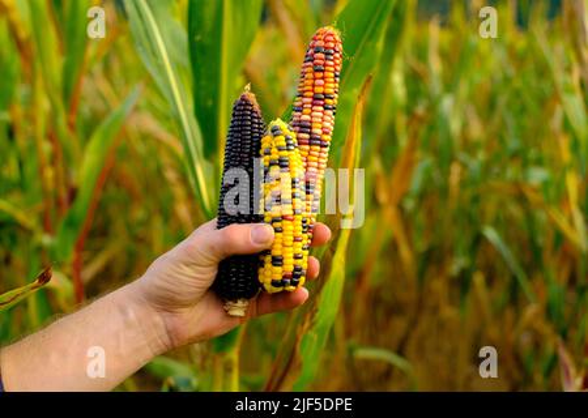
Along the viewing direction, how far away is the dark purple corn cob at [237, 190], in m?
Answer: 0.855 m
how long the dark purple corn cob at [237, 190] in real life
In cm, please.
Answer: 18.0 cm
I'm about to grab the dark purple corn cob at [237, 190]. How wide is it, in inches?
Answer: 1.2 in
